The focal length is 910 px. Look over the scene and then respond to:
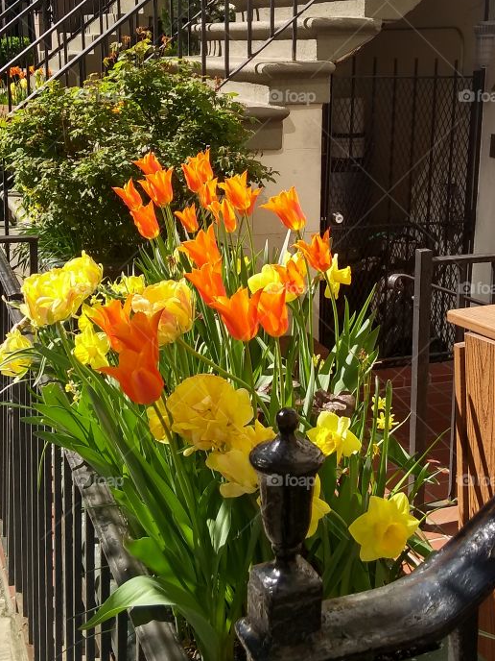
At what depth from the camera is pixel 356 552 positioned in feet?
5.61

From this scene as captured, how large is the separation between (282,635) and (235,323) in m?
0.77

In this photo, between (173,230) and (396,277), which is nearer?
(173,230)

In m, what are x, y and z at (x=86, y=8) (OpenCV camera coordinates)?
(-2.22, -4.43, 12.21)

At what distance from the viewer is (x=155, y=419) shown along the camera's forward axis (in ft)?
5.78

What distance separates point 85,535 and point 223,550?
334 millimetres

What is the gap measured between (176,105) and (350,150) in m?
2.78

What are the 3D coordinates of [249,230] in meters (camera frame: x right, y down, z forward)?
(0.01, -0.30, 2.67)

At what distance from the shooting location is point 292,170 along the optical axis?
19.0 ft

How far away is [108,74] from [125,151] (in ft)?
3.02

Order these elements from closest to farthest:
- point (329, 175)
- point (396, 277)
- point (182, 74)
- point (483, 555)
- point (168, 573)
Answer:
1. point (483, 555)
2. point (168, 573)
3. point (396, 277)
4. point (182, 74)
5. point (329, 175)

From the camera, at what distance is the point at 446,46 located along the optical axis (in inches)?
263

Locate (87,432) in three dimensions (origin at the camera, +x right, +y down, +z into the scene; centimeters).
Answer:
(-35, 22, 206)

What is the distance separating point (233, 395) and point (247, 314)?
0.14 m

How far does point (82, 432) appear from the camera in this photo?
2.06m

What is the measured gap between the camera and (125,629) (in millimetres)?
1527

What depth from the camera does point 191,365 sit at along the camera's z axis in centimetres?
211

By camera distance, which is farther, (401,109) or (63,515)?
(401,109)

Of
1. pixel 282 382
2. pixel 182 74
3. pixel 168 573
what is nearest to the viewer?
pixel 168 573

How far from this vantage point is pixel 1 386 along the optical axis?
3.67 m

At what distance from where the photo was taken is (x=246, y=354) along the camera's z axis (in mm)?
2150

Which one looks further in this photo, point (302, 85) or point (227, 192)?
point (302, 85)

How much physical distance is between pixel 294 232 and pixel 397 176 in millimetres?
5303
